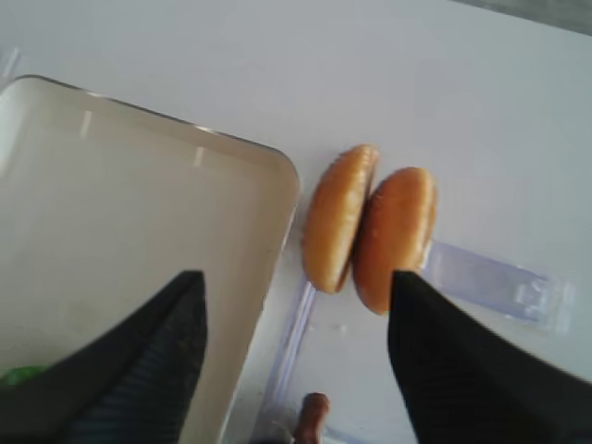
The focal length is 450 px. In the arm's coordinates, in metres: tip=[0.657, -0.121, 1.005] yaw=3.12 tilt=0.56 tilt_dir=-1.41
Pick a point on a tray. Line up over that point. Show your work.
Tray: pixel (124, 196)
Where the gripper would land: (322, 292)
Error right in the picture ≈ -0.157 m
Error up in the picture ≈ 0.072 m
Picture right, in the arm's axes = (cos(yaw), sin(yaw)) = (cos(3.12), sin(3.12)) = (-1.000, 0.022)
Picture up, in the arm's axes = (-sin(yaw), cos(yaw)) = (-0.022, -1.000)
Move = error right * picture right + error up * picture up = -0.157 * (-1.000, 0.022) + 0.072 * (-0.022, -1.000) = (0.155, -0.075) m
Target = tip + move = (0.657, -0.121) + (0.155, -0.075) = (0.812, -0.196) m
Length of the move = sqrt(0.155^2 + (-0.075)^2) = 0.172 m
Already lined up (within 0.02 m)? 0.172 >= 0.02, so no
